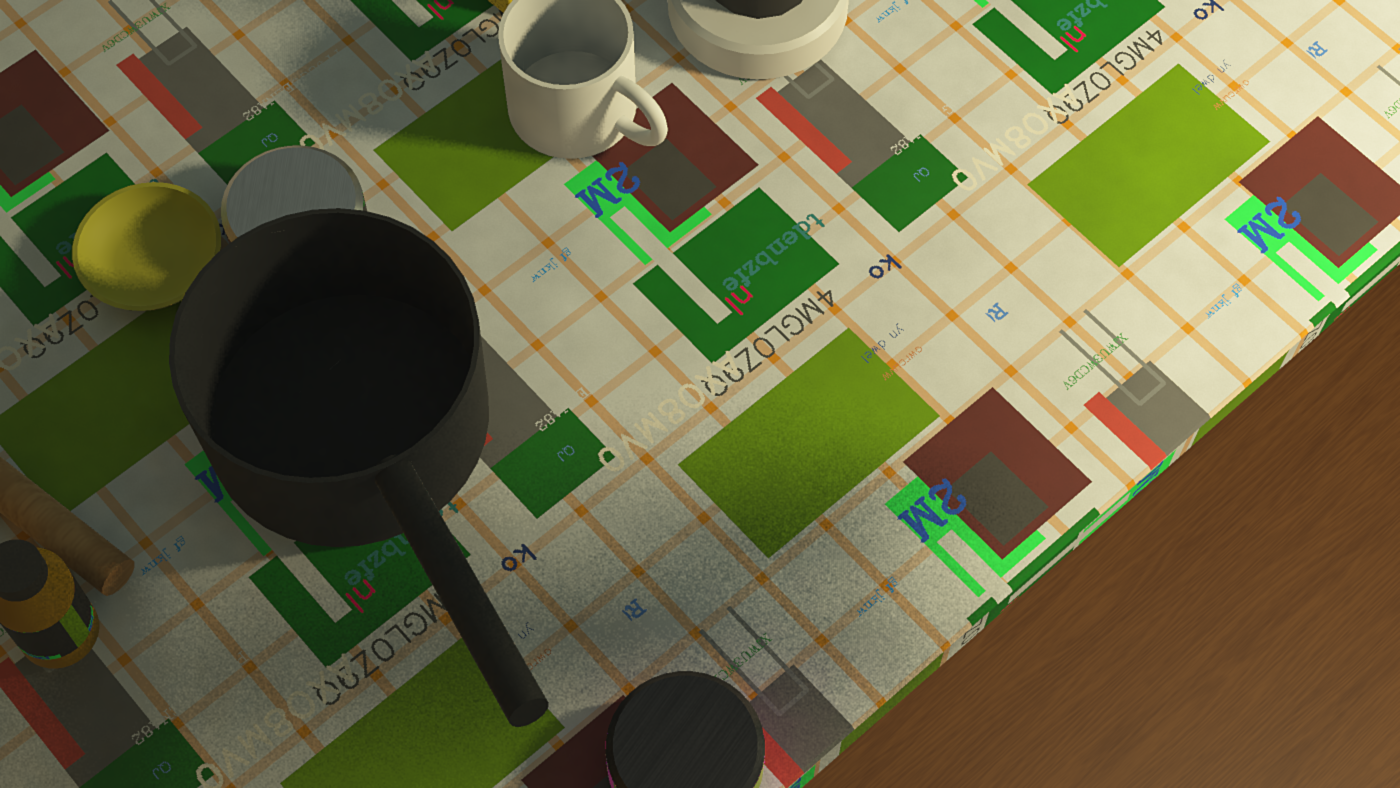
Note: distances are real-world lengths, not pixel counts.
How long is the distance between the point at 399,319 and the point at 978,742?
0.865 metres

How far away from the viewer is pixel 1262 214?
139.5 cm

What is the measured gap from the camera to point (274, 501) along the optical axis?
124.6 cm

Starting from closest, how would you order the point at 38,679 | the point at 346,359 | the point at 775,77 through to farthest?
1. the point at 38,679
2. the point at 346,359
3. the point at 775,77

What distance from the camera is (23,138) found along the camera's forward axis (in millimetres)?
1418

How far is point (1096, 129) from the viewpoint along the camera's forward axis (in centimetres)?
142.3

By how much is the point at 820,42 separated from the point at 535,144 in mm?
189

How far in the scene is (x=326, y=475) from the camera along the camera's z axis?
4.304 feet

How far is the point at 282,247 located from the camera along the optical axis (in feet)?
4.275

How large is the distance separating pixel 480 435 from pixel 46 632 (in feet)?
0.859

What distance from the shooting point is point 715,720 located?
3.985 ft

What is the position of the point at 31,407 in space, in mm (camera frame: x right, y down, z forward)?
(-392, 8, 1335)

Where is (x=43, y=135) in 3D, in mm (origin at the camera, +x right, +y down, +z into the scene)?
(-409, -161, 1419)

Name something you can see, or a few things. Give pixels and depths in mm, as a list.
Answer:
- bowl [145, 245]: 1380 mm
- bottle [44, 606]: 1202 mm

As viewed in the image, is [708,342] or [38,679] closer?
[38,679]

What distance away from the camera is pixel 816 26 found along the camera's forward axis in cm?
141.4

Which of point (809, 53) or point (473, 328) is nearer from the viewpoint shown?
point (473, 328)

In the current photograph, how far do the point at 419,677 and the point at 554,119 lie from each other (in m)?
0.348
